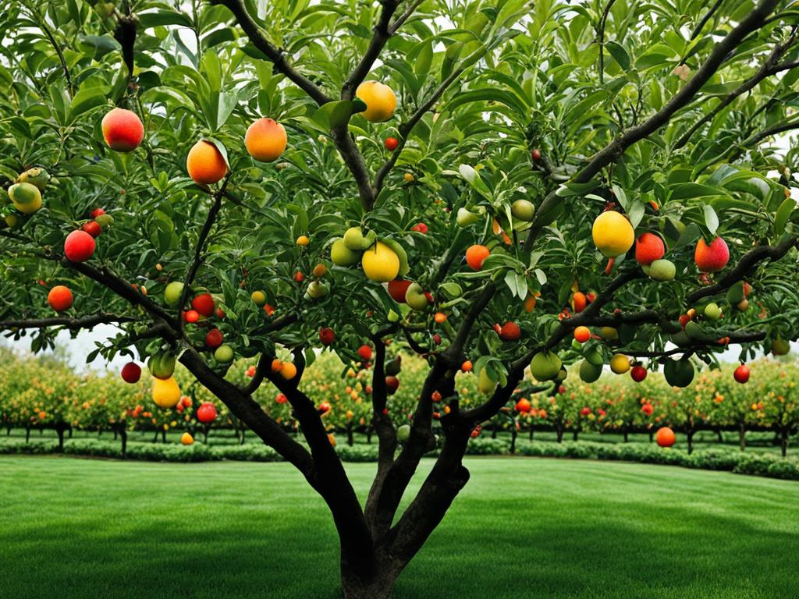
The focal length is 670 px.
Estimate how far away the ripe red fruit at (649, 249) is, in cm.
252.5
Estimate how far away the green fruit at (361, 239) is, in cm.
251.2
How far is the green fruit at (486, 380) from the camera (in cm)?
345.9
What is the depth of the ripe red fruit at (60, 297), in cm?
377.7
